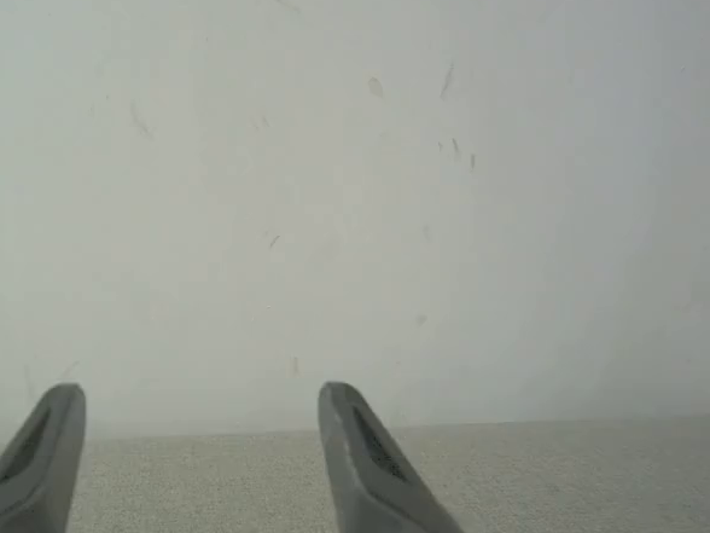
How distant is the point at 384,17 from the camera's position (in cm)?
53.4

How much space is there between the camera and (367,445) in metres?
0.090

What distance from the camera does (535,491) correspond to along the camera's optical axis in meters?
0.389

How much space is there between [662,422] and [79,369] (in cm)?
51.6

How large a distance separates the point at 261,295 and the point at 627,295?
38.2 cm

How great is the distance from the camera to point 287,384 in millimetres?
605

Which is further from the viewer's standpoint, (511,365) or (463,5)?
(511,365)

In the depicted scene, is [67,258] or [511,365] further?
[511,365]

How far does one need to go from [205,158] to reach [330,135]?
11.1 cm

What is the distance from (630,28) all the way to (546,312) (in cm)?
26.3

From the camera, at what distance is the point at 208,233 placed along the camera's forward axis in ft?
1.770

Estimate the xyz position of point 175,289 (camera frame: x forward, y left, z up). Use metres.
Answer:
(0.544, 0.169, -0.020)

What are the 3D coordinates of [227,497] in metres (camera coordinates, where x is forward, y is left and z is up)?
(0.346, 0.077, -0.142)

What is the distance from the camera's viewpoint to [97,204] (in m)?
0.504

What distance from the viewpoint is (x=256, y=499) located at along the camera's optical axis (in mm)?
346

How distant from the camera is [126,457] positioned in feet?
1.262

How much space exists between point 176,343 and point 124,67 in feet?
0.824

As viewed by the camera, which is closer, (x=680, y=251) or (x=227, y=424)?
(x=227, y=424)

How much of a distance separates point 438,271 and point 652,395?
31.1 centimetres

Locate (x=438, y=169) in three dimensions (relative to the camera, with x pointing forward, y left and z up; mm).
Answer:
(584, -72, 86)

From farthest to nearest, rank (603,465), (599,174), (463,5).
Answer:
(599,174) → (463,5) → (603,465)

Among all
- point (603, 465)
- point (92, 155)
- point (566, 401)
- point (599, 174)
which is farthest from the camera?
point (566, 401)

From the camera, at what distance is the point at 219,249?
54.6cm
